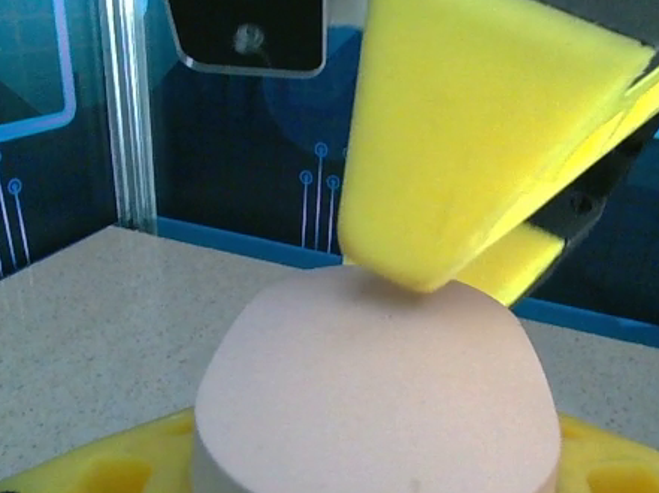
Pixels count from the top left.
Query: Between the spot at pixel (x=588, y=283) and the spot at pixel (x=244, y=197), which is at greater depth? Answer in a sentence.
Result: That's the spot at pixel (x=244, y=197).
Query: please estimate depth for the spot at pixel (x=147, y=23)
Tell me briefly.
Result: Close to 73.3 centimeters.
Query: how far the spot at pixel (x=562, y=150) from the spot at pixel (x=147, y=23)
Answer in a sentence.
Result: The distance is about 76.6 centimeters.
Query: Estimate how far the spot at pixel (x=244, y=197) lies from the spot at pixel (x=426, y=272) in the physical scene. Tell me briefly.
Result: Somewhere around 71.9 centimeters.
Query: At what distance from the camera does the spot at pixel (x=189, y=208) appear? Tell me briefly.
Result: 82.2 centimeters, roughly.
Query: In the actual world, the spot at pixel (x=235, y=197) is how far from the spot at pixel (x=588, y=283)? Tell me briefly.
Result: About 45.3 centimeters apart.
